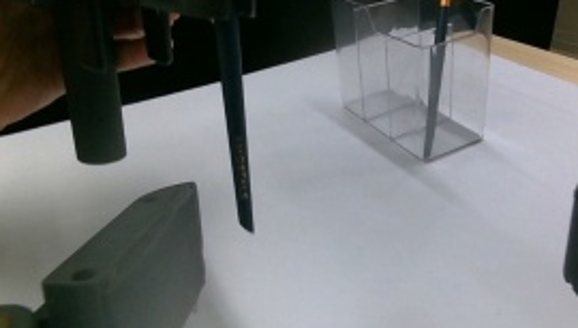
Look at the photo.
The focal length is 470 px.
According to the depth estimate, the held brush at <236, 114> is 15.8 centimetres from the camera.
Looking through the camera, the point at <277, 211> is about 30.7 centimetres away.
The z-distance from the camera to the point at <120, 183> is 37.5 centimetres.
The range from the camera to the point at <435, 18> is 33.7 centimetres.
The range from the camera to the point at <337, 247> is 26.6 centimetres.
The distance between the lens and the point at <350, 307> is 22.7 centimetres.
